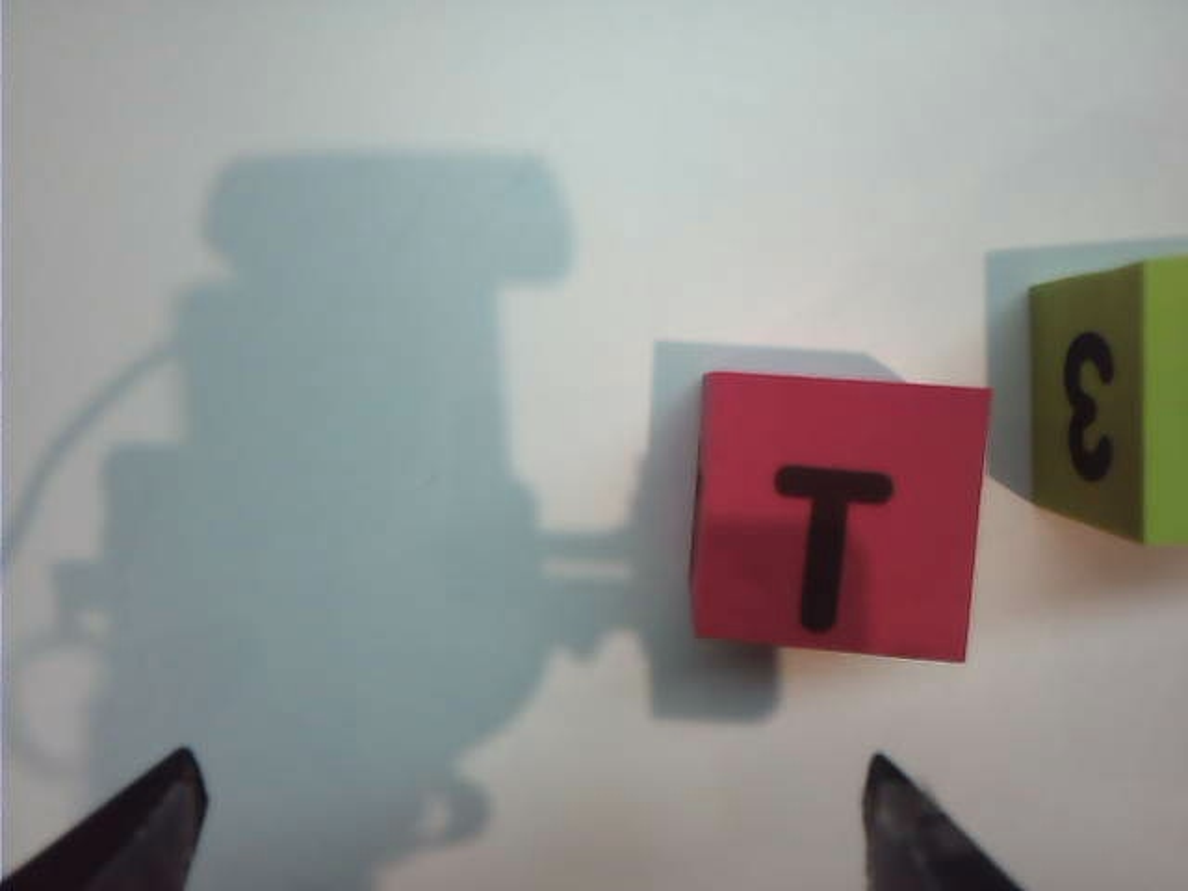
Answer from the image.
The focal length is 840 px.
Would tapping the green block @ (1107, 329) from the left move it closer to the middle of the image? no
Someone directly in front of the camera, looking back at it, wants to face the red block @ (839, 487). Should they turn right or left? left
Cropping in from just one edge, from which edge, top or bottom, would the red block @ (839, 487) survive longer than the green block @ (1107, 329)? top
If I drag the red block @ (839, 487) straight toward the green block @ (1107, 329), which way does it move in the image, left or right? right
